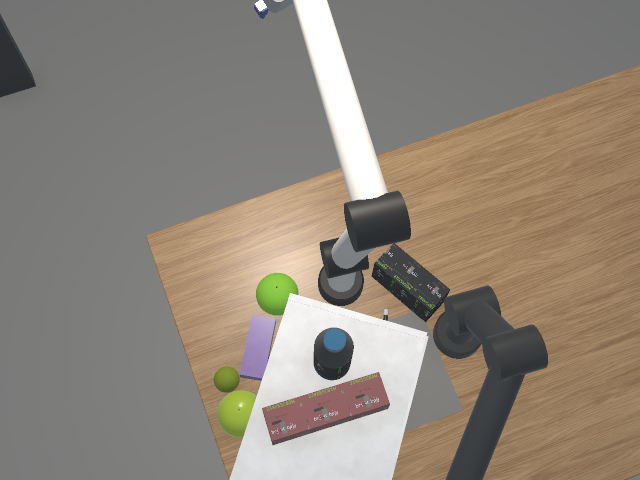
1. The ball near (226, 379) — depth (feet)? Round it. Say it as you would aloud.
Five feet.
2. camera to the surface at (373, 113) distance pls
Give it in feet. Round it. Say it as you would aloud.
Nine feet.
3. From this vantage point, how far off is the box near (409, 282) (feet)? Round it. Say it as you would aloud.
Five feet.
4. If I'm looking through this camera, how far away is the block near (257, 347) (feet)? Round it. Say it as you would aloud.
Five feet.
5. From where the camera stands, is the surface at (369, 338) or the surface at (401, 300) closer?
The surface at (369, 338).
